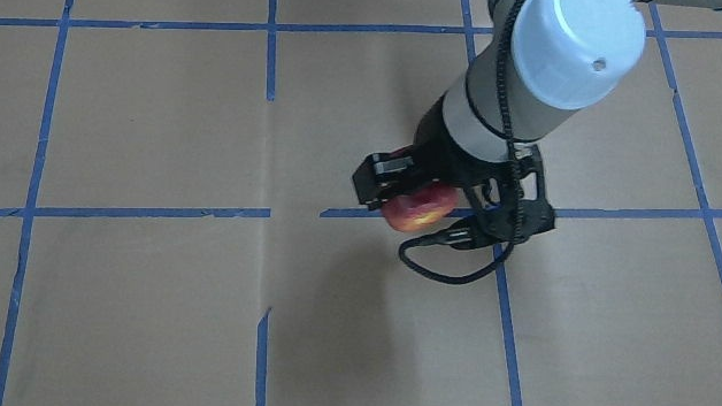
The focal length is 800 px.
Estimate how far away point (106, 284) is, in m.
0.805
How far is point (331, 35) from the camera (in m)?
0.969
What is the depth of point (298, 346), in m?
0.789
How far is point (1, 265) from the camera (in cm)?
81.0
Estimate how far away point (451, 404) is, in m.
0.768
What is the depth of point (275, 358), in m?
0.778
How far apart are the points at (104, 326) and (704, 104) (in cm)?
71.5
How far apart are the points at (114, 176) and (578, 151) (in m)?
0.518
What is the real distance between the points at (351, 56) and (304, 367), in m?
0.360
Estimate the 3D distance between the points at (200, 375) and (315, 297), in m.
0.134
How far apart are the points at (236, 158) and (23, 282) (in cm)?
24.9
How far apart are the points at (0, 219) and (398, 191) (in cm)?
42.9
